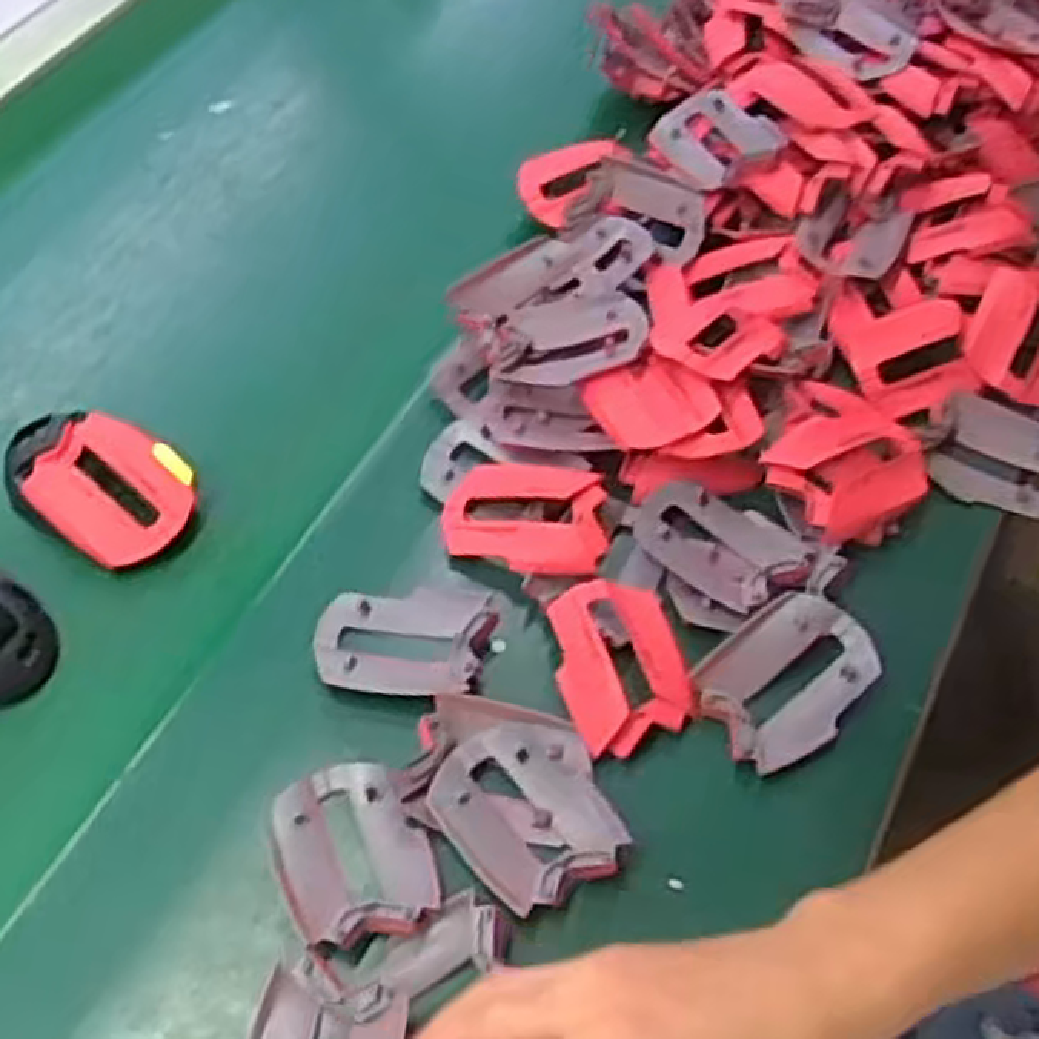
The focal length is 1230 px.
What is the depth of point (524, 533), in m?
0.59
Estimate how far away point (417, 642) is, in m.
0.56
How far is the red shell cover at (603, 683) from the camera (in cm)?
55.8
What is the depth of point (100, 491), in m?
0.60
